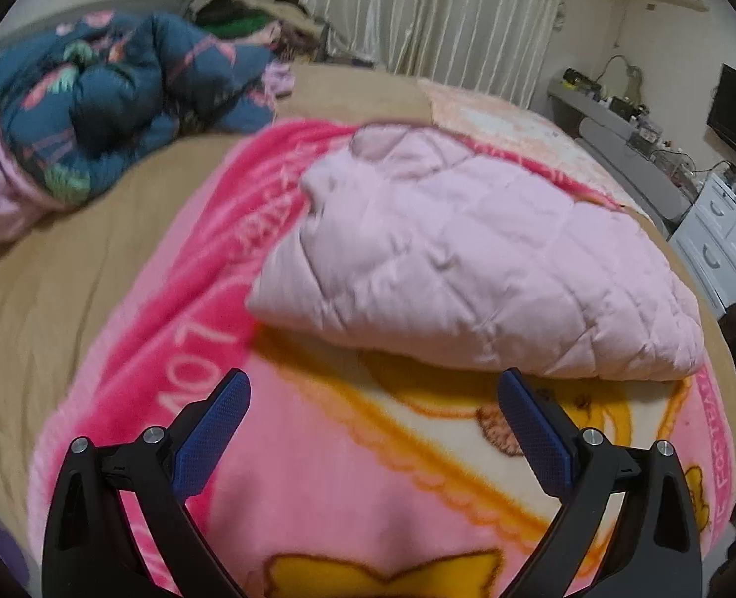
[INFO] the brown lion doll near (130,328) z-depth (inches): Brown lion doll not found
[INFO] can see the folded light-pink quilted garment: Yes
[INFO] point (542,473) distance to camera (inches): 3
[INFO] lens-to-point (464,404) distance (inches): 9
